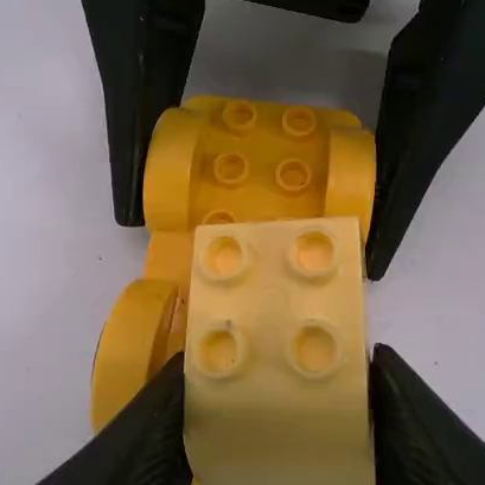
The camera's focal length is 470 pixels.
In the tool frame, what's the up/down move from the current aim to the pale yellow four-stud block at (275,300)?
up 21 millimeters
